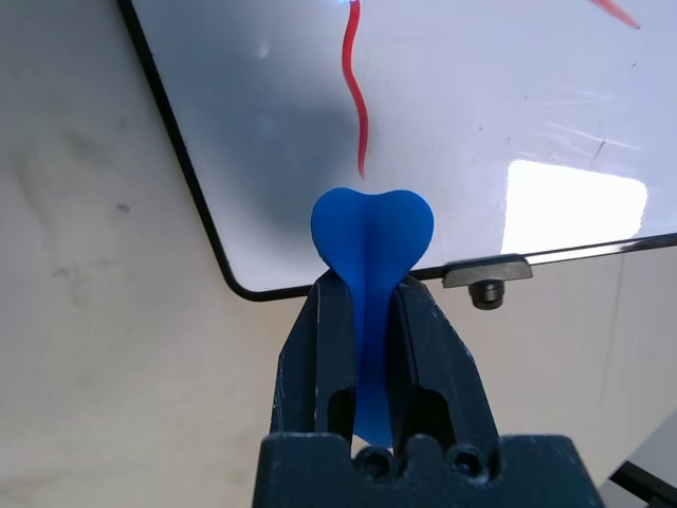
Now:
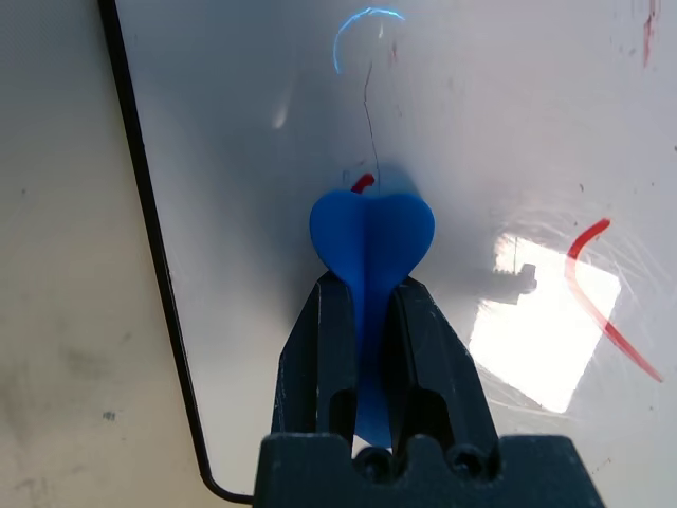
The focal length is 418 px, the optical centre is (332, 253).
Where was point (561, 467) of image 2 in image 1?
on the gripper
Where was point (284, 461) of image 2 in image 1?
on the gripper
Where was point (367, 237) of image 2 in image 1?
moved
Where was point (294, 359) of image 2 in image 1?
on the gripper
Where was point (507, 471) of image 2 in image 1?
on the gripper
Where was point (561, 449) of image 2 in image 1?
on the gripper
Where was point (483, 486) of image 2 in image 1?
on the gripper
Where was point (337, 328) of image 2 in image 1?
on the gripper
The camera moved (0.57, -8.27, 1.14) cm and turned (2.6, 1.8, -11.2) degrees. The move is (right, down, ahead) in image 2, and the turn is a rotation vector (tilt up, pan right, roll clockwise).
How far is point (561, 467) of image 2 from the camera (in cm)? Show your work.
Match in image 1: it moves with the camera, so can't triangulate
Depth by eye: about 6.2 cm
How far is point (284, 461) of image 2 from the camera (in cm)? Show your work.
Match in image 1: it moves with the camera, so can't triangulate
Depth by eye: about 6.0 cm
